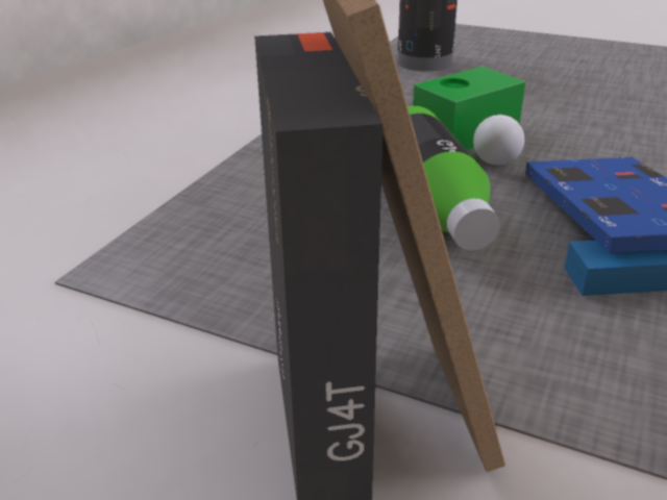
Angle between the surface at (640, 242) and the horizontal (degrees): 81
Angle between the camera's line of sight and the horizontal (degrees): 33
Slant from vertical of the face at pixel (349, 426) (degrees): 0
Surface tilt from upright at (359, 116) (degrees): 90
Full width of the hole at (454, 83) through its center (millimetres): 26
